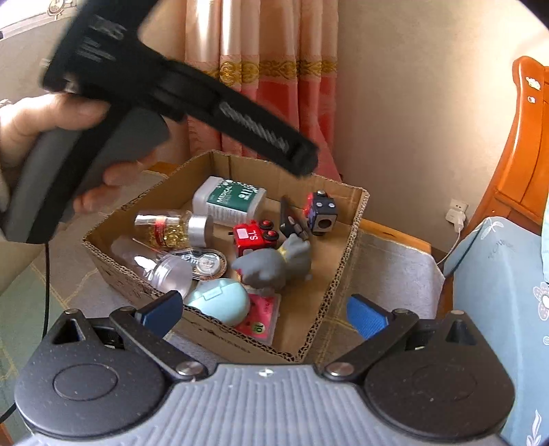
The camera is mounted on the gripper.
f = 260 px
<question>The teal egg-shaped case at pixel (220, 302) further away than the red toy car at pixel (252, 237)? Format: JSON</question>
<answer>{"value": false}</answer>
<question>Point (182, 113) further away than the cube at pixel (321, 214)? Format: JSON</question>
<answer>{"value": false}</answer>
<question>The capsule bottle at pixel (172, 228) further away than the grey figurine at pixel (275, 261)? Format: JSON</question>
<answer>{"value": true}</answer>
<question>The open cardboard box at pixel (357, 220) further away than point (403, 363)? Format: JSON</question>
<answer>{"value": true}</answer>
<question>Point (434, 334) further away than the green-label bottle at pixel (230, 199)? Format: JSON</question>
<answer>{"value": false}</answer>
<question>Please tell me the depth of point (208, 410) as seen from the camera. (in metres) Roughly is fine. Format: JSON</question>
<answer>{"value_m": 0.04}</answer>
